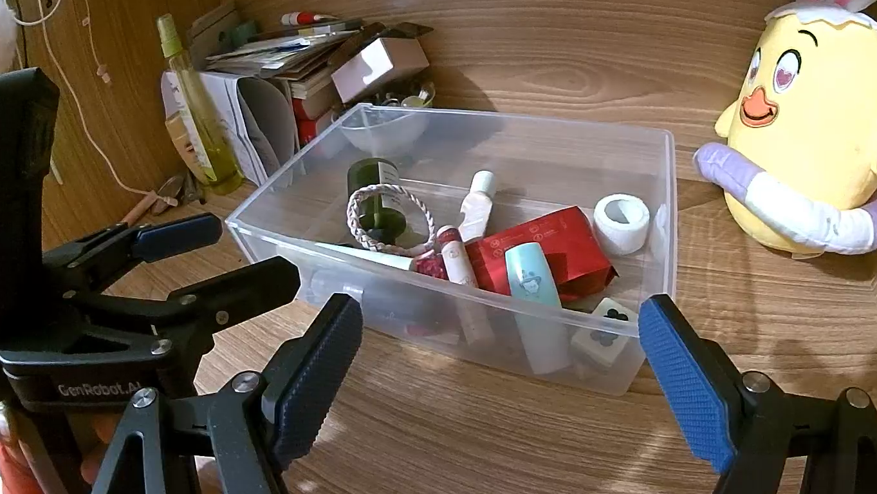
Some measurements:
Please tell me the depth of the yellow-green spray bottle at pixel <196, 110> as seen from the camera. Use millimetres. around 327 millimetres
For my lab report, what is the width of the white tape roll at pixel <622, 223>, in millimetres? around 37 millimetres
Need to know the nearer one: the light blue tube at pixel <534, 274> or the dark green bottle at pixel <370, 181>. the light blue tube
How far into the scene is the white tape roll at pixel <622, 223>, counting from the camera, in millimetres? around 270 millimetres
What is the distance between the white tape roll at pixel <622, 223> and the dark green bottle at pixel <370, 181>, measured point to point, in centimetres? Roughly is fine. around 18 centimetres
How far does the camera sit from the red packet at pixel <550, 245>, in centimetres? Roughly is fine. around 24 centimetres
